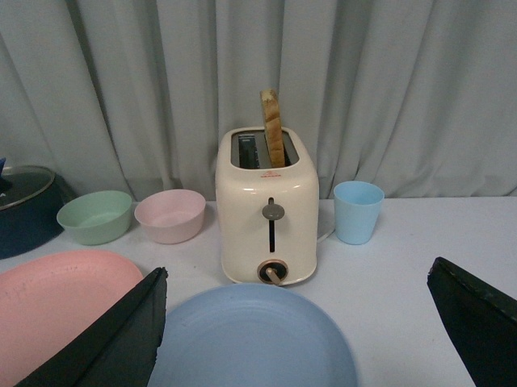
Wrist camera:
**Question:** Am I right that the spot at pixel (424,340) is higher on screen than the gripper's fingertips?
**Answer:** No.

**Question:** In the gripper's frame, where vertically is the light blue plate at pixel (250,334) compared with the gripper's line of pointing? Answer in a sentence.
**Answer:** Offset is 260 millimeters down.

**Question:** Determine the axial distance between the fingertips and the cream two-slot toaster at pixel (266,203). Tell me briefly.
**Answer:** 239 millimeters in the pointing direction.

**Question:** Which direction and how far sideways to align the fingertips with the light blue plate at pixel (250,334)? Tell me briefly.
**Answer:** Looks like 18 millimeters to the left.

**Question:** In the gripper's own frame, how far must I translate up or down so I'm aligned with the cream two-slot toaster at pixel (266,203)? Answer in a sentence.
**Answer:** Go 121 millimeters down.

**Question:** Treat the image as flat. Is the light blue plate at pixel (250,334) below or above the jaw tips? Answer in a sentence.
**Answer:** In the image, the light blue plate at pixel (250,334) is below the jaw tips.

